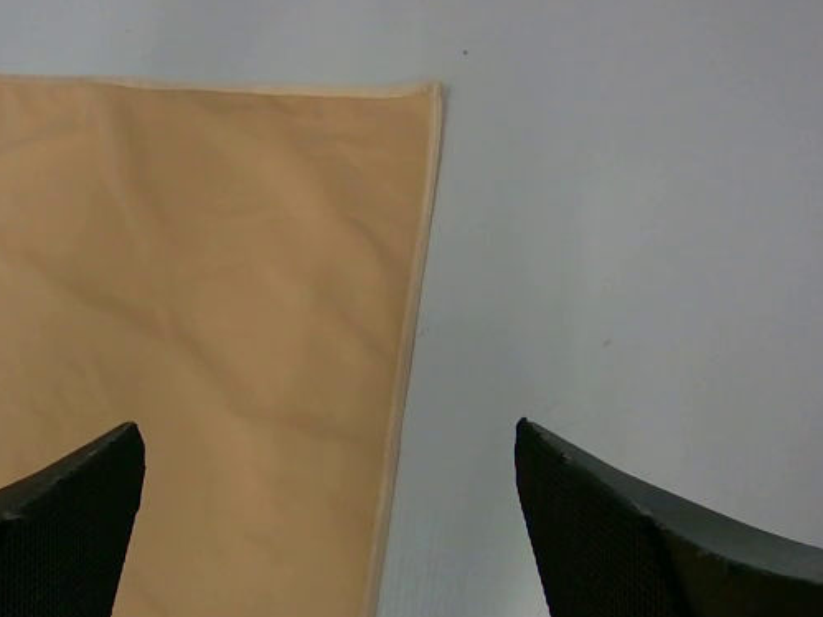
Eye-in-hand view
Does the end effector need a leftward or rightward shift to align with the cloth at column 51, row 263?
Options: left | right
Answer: left
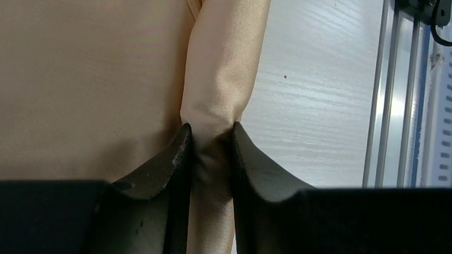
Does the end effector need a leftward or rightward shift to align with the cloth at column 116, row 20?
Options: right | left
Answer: left
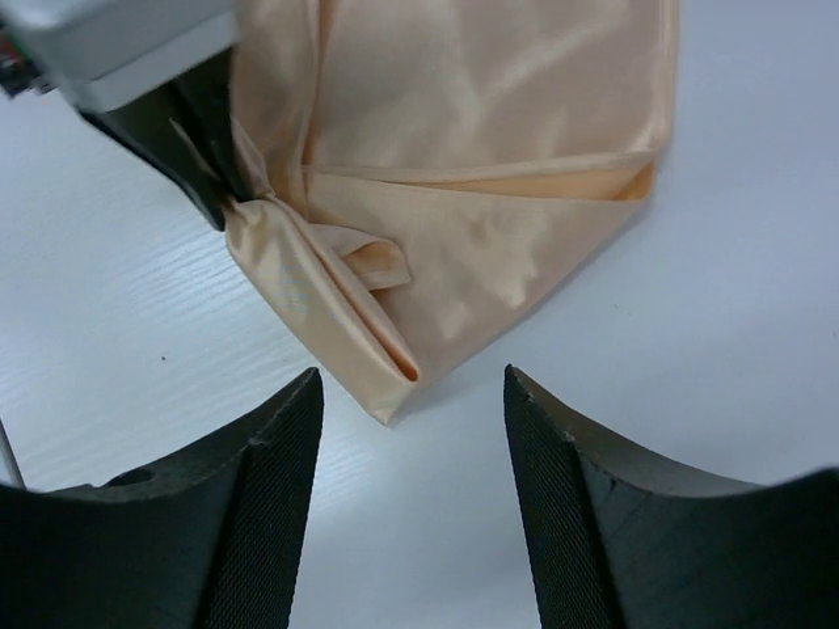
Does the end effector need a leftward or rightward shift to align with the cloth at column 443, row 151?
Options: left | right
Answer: right
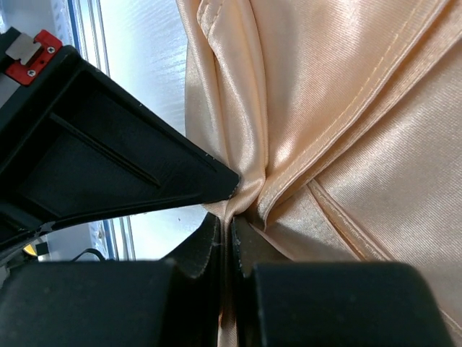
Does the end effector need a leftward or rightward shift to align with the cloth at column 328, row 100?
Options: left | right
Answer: right
